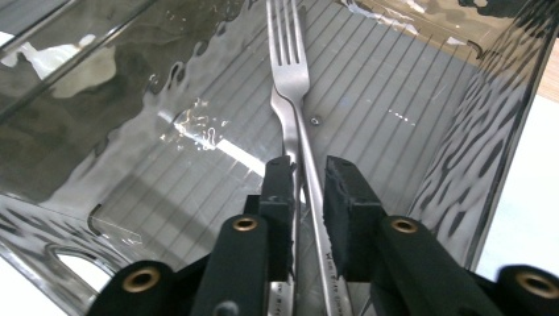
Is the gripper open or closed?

Slightly open

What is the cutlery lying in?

It is lying in a clear, see-through container with a ridged bottom.

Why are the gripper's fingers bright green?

They aren't green; they're black.

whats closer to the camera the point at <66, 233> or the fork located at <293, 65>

point at <66, 233>

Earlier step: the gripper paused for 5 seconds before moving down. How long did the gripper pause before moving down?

It paused for 5 seconds.

